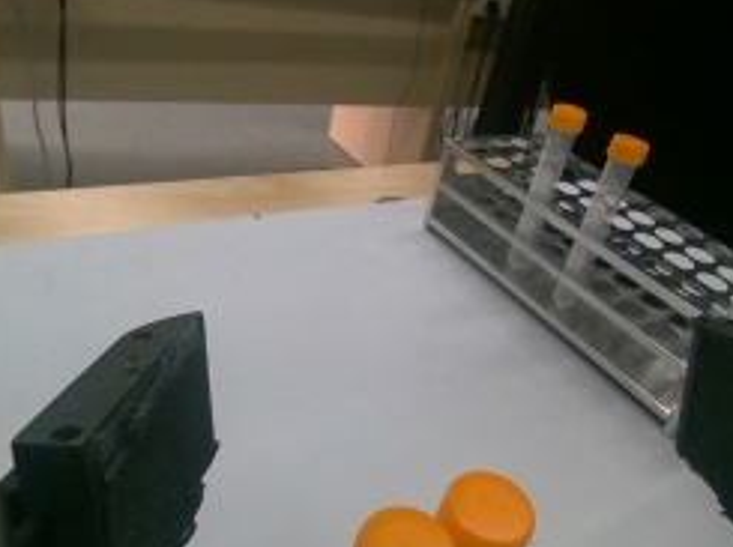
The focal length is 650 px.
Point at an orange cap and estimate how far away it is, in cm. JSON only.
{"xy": [489, 512], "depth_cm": 14.3}
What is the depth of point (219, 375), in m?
0.338
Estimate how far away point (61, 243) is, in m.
0.401
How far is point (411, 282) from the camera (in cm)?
44.5
